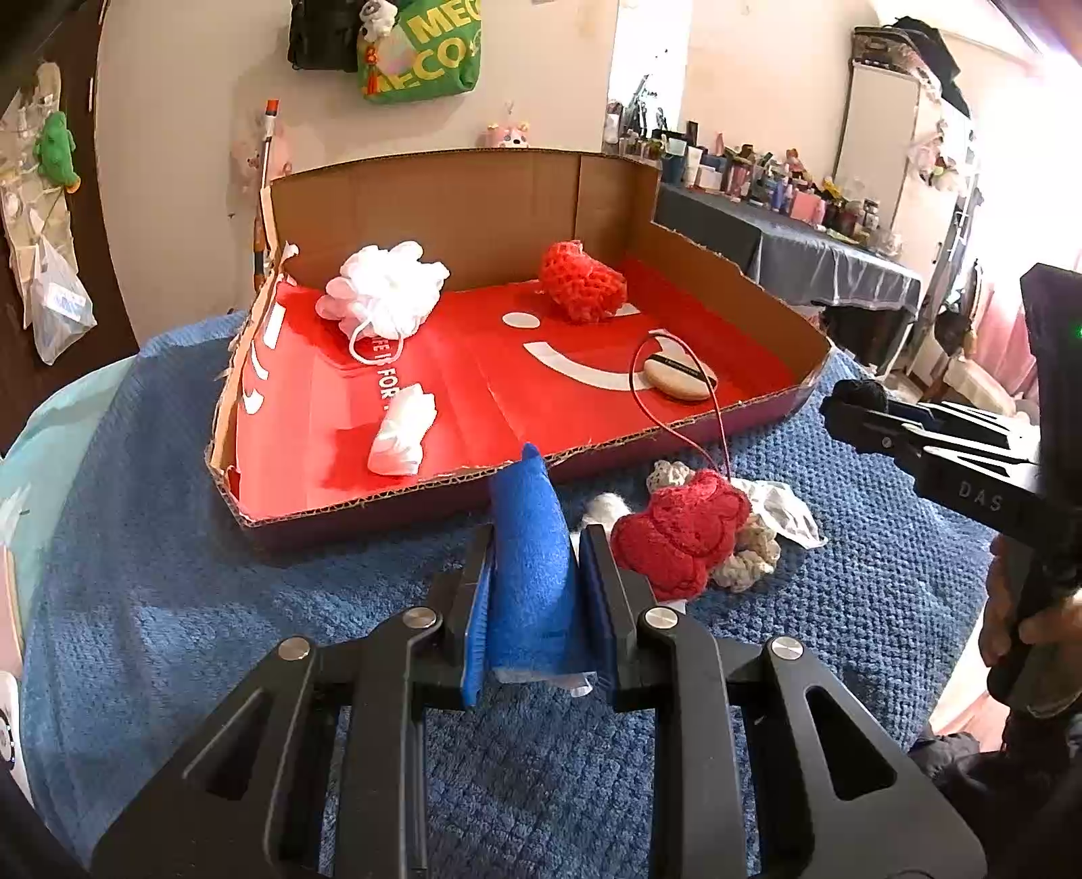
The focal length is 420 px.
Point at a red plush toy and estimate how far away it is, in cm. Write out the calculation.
Pixel: (583, 285)
Endpoints: (544, 255), (615, 312)
Size in the image = sqrt((615 - 544)^2 + (312 - 255)^2) = 91 px
Physical size ≈ 7.8 cm
Distance from the camera = focal length * physical size / size in the image = 420 * 7.8 / 91 = 36.0 cm
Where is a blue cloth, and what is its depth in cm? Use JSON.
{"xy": [535, 606], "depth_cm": 8.8}
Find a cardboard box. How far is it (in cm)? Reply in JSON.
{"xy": [482, 211], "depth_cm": 33.9}
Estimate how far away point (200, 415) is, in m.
0.228
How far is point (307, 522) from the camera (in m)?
0.145
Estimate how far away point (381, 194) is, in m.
0.291
